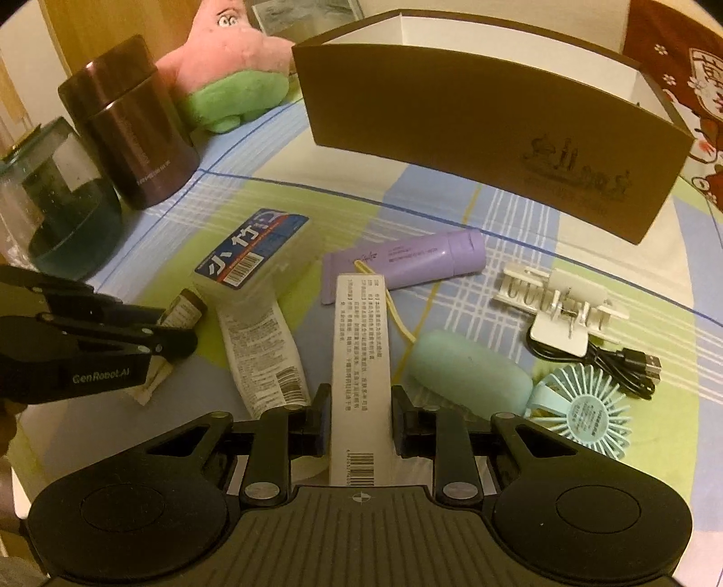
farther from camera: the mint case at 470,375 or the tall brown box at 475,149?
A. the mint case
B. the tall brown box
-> B
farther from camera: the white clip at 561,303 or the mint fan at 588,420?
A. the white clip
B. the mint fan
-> A
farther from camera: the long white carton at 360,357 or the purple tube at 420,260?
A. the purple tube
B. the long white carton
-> A
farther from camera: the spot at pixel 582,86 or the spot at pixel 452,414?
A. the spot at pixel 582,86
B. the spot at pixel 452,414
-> A
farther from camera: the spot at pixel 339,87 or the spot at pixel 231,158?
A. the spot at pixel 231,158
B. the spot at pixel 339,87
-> A
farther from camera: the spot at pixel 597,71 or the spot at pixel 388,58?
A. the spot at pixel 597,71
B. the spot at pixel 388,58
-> A
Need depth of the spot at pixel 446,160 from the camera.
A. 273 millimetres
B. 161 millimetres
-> A
